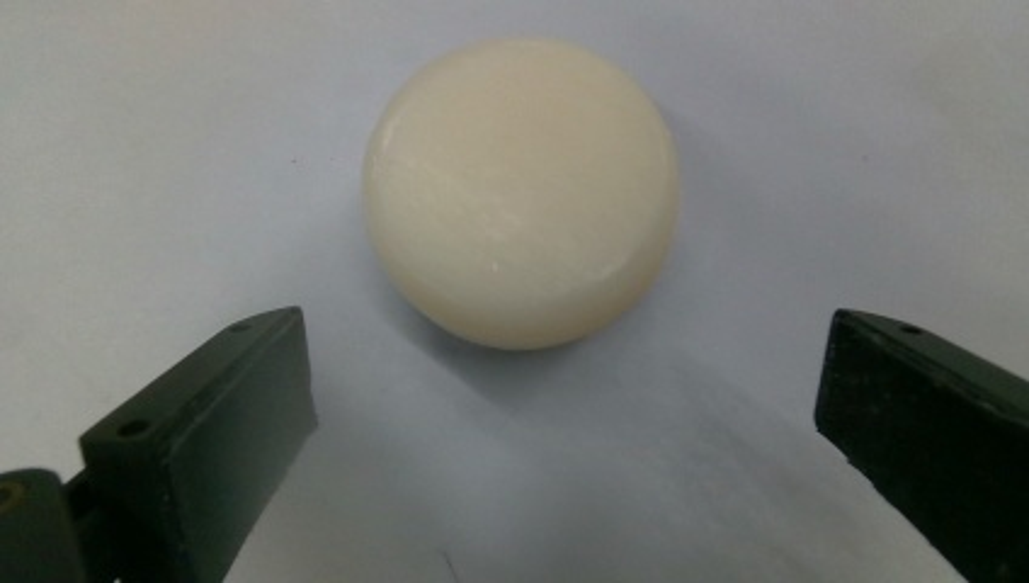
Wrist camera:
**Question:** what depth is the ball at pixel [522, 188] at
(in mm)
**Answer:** Approx. 101mm

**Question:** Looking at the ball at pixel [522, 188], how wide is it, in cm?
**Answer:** Approx. 6.3cm

